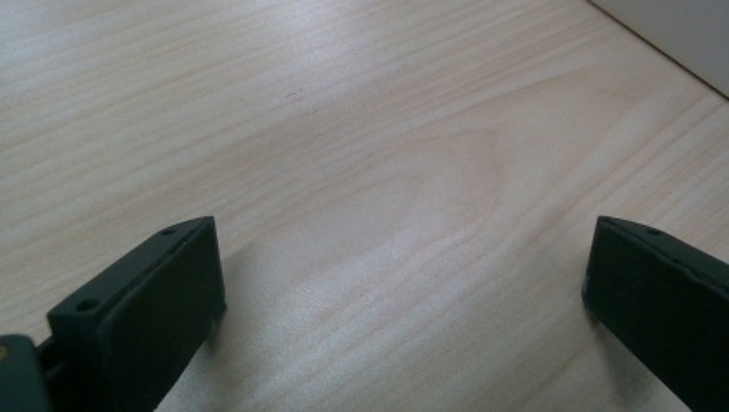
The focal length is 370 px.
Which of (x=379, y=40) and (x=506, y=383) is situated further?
(x=379, y=40)

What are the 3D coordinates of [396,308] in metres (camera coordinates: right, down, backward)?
(0.011, 0.034, -0.125)

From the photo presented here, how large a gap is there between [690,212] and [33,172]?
256 mm

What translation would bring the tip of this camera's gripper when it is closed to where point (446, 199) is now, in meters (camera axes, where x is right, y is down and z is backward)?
(0.022, -0.010, -0.030)

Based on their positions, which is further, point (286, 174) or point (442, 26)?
point (442, 26)

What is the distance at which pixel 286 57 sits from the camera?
6.80 inches

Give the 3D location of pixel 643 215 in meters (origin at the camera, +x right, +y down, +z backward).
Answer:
(0.108, 0.004, -0.144)

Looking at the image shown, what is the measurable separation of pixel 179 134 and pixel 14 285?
75 mm

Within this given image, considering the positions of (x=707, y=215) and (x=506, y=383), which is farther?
(x=707, y=215)

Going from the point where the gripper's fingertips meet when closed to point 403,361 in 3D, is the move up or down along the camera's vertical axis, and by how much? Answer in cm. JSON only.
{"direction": "down", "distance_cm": 4.2}

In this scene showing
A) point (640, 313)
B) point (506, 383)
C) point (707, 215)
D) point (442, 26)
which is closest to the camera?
point (640, 313)

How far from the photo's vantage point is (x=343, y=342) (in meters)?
0.12

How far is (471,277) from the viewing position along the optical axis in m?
0.13

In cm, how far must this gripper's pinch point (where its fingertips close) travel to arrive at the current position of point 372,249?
2.3

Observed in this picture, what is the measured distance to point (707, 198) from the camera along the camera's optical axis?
148 millimetres

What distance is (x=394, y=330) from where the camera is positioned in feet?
0.40

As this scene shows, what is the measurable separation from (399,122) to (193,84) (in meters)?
0.09

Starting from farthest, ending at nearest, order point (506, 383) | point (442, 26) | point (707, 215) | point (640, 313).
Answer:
1. point (442, 26)
2. point (707, 215)
3. point (506, 383)
4. point (640, 313)

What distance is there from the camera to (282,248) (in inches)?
5.24

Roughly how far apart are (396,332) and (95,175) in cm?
12.8

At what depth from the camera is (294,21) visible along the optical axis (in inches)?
7.23

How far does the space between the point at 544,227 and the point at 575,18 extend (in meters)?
0.12

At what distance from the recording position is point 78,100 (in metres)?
0.16

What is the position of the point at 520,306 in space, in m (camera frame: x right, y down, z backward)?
(0.053, 0.034, -0.127)

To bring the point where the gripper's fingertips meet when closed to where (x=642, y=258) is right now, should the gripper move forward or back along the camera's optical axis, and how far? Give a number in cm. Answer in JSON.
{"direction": "back", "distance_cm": 3.3}

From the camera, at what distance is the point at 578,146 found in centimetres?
15.6

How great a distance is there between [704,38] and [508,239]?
0.441 ft
